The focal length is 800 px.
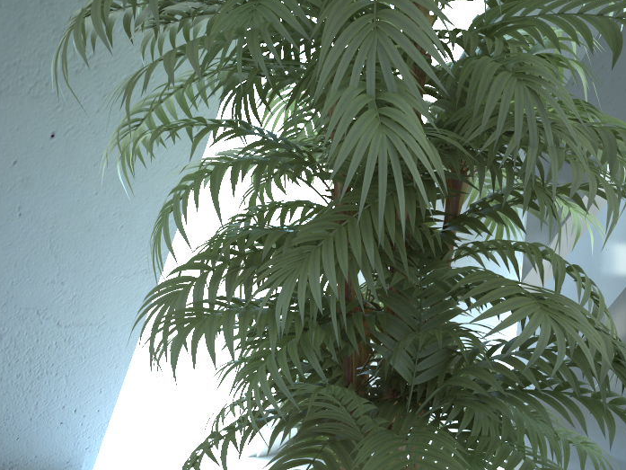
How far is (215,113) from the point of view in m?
2.06

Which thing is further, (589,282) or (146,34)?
(146,34)

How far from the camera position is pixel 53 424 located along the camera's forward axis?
8.78ft

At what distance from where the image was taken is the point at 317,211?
4.16ft

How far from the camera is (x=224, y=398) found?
351 centimetres

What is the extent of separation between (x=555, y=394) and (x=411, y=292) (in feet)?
0.82

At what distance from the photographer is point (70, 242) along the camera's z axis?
2.16 meters

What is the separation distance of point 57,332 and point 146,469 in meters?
0.96

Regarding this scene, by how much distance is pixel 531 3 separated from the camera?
1208 millimetres

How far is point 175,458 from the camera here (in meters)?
3.22

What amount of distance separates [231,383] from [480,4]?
6.44 feet

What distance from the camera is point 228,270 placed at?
112 centimetres

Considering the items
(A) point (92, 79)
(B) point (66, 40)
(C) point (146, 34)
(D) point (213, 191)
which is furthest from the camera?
(A) point (92, 79)

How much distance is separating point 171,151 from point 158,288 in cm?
101

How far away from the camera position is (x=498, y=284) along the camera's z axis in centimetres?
94

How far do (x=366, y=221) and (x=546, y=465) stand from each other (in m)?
0.40

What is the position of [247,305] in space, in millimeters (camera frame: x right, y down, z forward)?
(-92, 100, 1113)

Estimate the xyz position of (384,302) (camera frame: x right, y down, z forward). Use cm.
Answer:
(11, 10, 121)

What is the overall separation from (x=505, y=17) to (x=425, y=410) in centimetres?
61

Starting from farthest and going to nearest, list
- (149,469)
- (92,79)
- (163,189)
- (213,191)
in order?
(149,469) → (163,189) → (92,79) → (213,191)

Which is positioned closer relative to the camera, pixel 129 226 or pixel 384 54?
pixel 384 54

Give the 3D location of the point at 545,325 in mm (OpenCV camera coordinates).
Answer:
(253, 99, 877)

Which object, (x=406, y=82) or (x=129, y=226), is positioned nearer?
(x=406, y=82)
